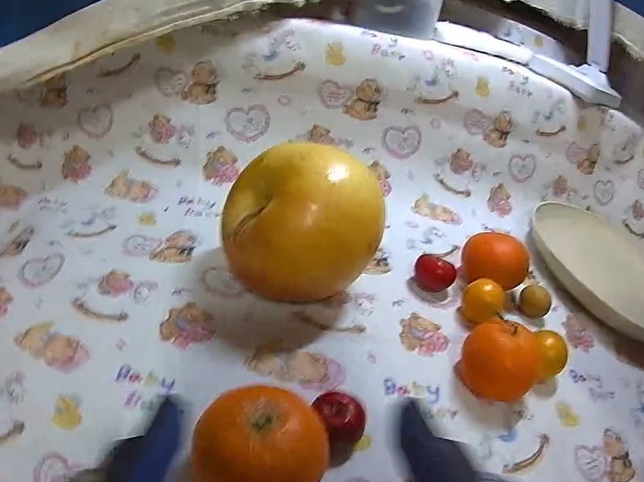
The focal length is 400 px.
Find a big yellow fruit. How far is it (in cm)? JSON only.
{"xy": [304, 214], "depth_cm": 17.4}
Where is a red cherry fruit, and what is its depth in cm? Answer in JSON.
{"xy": [432, 272], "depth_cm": 23.5}
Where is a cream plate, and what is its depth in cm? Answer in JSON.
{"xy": [585, 251], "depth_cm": 30.6}
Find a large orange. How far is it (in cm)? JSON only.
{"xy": [261, 452], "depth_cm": 11.9}
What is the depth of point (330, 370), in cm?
19.4
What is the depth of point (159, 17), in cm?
20.6
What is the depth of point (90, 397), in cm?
16.8
